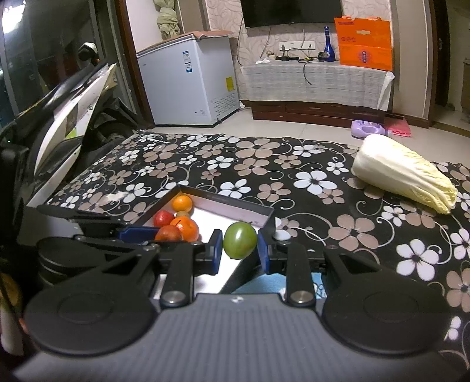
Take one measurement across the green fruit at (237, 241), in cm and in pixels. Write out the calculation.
Actual span ≈ 2.4 cm
Edges: (226, 253), (252, 227)
Apparent span = √((252 − 226)² + (253 − 227)²) = 37 px
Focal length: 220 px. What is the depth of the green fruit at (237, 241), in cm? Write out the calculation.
Depth = focal length × actual span / apparent span = 220 × 2.4 / 37 = 14.3 cm
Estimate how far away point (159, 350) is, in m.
0.04
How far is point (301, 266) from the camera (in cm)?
7.5
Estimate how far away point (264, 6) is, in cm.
153.7
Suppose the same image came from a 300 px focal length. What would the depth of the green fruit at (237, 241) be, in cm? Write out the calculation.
Depth = focal length × actual span / apparent span = 300 × 2.4 / 37 = 19.5 cm
